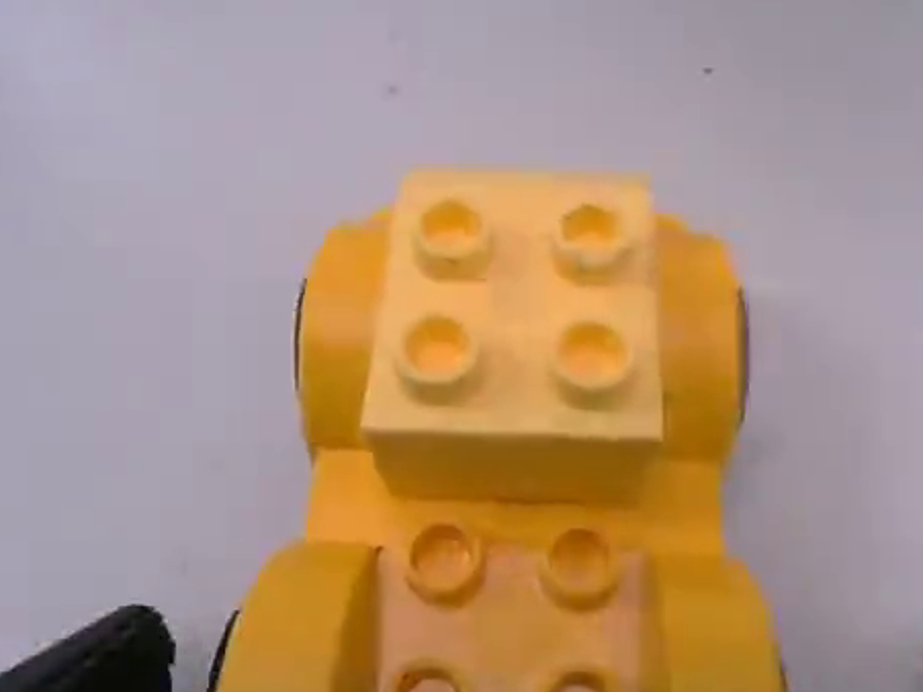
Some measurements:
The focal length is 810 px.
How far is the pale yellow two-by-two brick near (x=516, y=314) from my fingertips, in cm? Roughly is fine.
4cm
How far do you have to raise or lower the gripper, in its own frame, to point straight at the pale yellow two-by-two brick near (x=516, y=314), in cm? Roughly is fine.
up 4cm
